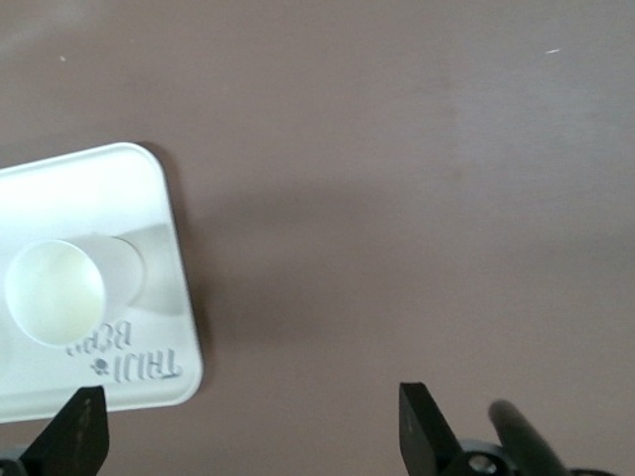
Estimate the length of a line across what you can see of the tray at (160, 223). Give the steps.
Real span ≈ 22.6 cm
Edge pixels: (13, 167), (39, 418)
Apparent span = √((39 - 13)² + (418 - 167)²) = 252 px
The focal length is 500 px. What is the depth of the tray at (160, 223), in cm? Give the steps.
Depth = focal length × real span / apparent span = 500 × 22.6 / 252 = 44.8 cm
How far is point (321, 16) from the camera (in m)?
0.376
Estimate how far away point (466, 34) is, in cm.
35.8
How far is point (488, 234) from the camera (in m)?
0.366
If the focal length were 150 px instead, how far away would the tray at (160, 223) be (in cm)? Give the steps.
Depth = focal length × real span / apparent span = 150 × 22.6 / 252 = 13.5 cm
